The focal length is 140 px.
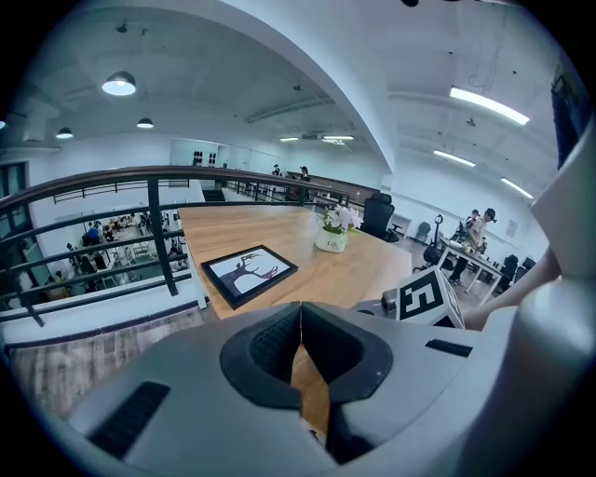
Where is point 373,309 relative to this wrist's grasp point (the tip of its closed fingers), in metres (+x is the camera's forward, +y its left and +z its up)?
(0.081, -0.111, -0.063)

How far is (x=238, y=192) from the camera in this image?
15.509ft

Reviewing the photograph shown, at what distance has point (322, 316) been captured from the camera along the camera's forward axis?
83 mm

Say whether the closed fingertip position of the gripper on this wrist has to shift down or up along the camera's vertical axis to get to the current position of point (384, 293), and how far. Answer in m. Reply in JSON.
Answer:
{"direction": "down", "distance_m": 0.028}

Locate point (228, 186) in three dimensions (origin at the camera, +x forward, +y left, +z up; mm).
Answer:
(5269, 2849, 2013)

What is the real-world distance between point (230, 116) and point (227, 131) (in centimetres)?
59.0

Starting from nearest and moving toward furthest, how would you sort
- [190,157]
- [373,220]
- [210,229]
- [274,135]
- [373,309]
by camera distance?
[373,309] < [210,229] < [373,220] < [190,157] < [274,135]

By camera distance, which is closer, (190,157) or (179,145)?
(179,145)

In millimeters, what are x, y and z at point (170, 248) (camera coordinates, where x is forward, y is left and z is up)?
(2393, 2707, -267)

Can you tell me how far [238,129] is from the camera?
4.626 m

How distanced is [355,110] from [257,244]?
7.268 ft

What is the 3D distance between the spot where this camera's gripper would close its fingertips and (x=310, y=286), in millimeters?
248

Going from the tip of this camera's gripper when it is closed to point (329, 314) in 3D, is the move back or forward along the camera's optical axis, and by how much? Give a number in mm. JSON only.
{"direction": "back", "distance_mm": 26}

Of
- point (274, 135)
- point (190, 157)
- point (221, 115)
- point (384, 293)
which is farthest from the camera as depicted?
point (274, 135)

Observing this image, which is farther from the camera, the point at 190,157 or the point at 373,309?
the point at 190,157

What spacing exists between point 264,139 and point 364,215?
18.720ft

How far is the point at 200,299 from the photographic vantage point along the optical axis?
0.889 m

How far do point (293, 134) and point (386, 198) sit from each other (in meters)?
5.059

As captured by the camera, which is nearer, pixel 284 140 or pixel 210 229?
pixel 210 229

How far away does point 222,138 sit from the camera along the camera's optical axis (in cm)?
443.8

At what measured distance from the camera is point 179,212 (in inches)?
22.71

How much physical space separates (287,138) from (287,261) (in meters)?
6.513

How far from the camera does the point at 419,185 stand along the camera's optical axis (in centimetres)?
384.8

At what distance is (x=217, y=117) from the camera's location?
375.8 centimetres

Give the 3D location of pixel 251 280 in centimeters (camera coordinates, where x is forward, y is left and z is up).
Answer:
(30.5, 10.6, -10.3)

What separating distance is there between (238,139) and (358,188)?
520.6 cm

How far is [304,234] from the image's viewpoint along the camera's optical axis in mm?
674
